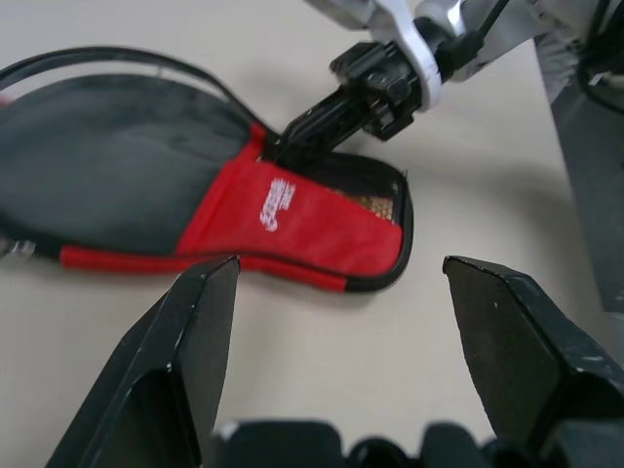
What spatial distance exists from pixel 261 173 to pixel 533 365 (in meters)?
0.207

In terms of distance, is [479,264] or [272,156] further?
[272,156]

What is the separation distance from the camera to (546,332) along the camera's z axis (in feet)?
0.207

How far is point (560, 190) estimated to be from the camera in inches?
12.74

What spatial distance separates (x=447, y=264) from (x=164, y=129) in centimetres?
21.9

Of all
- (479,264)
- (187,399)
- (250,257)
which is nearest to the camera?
(187,399)

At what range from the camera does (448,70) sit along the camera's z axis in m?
0.248

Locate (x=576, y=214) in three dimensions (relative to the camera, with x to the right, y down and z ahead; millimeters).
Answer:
(220, -20, 314)

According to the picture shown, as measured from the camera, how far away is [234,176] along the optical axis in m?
0.244

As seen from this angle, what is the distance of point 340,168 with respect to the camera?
0.276 metres

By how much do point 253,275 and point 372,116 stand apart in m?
0.127

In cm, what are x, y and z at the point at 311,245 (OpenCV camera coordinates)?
(0.0, 0.4, 23.1)

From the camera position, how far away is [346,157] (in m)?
0.281

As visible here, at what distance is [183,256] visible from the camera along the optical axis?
213mm

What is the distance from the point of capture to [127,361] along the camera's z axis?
0.198 feet

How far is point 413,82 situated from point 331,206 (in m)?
0.092

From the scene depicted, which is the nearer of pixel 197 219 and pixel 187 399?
pixel 187 399
